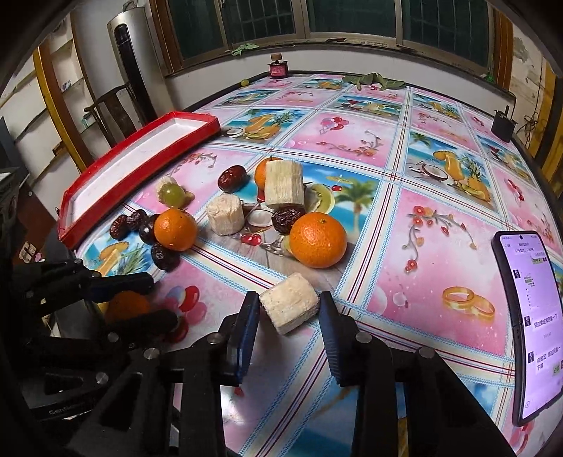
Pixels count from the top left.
A gripper closing on the pale sugarcane chunk needs an opening of about 2.8 centimetres.
Between the green cloth and the pale sugarcane chunk, the one lying at greater depth is the green cloth.
From the lens, the small pink bottle is about 51.7 centimetres away.
